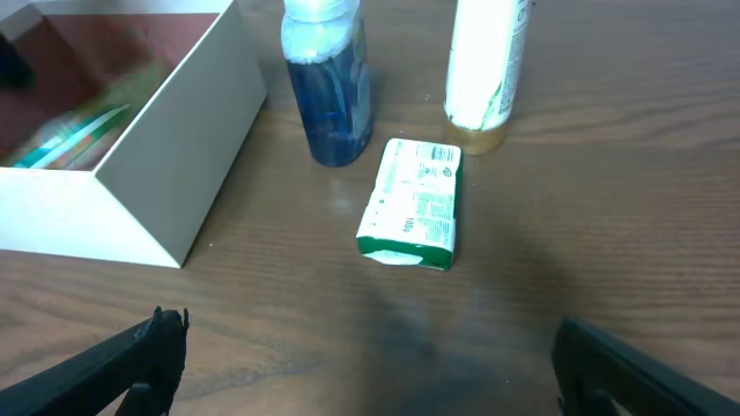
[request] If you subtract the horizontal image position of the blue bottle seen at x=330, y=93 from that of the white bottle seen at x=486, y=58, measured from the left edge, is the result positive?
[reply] Yes.
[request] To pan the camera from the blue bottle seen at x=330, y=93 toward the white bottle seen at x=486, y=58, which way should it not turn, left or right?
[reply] Left.
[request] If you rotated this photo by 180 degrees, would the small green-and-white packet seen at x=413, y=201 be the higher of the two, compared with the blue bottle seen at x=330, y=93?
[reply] Yes.
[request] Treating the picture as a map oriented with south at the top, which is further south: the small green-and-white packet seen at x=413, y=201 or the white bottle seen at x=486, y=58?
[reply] The white bottle.
